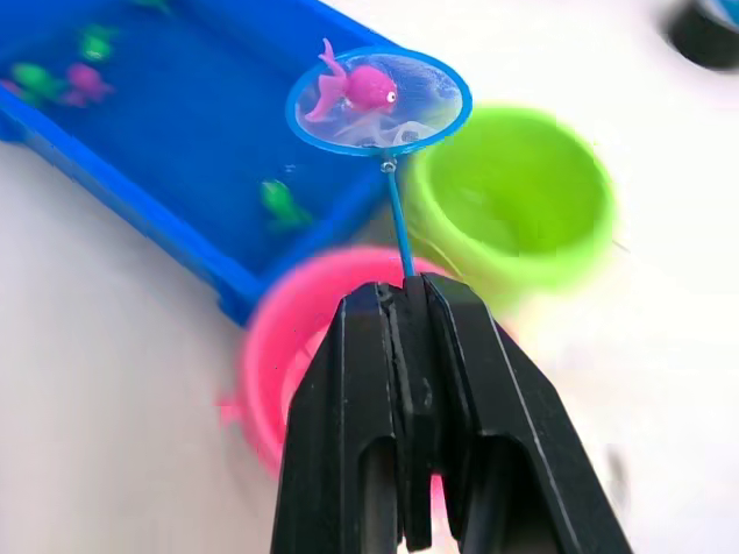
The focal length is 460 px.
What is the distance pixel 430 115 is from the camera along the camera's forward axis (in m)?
0.191

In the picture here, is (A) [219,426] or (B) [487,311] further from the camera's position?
(A) [219,426]

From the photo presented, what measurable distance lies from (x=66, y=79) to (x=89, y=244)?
12.2cm

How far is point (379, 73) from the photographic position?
0.202 metres

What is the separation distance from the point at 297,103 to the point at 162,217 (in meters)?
0.094

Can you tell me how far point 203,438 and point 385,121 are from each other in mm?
187

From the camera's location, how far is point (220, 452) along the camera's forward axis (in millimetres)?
241

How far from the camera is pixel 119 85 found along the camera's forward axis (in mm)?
319

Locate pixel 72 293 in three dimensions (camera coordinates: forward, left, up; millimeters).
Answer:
(272, 179, -10)

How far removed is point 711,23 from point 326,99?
0.439m

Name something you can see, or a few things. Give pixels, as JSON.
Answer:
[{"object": "net", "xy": [379, 100]}]

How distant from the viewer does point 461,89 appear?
0.648 ft

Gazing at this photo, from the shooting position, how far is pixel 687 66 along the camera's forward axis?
0.426 m

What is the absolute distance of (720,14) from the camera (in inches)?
16.99

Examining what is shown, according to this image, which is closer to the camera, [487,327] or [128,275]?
[487,327]

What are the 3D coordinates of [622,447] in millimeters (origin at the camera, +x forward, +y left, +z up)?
(259, -145, -98)

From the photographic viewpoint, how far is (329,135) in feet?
0.631
